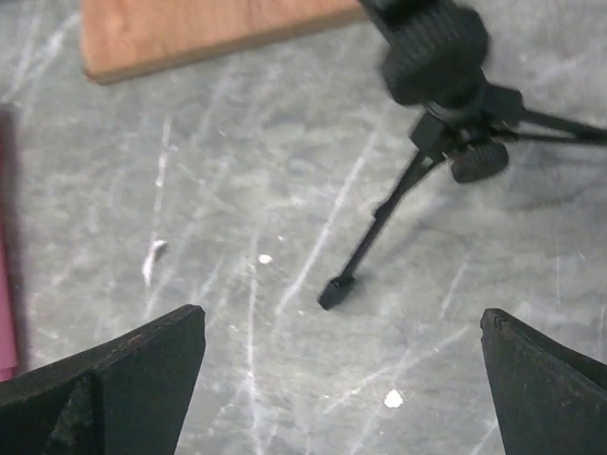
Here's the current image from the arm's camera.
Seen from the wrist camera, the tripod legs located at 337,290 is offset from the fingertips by 0.6 cm to the left.
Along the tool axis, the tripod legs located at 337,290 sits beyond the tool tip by 6.2 cm.
